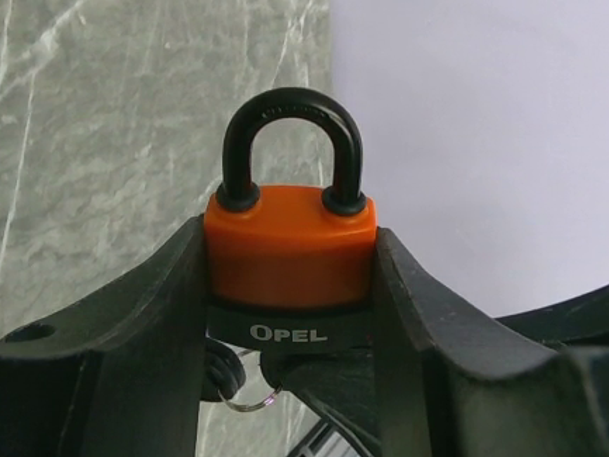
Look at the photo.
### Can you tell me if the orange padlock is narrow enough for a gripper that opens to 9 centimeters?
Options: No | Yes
Yes

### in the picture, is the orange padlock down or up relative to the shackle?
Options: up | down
down

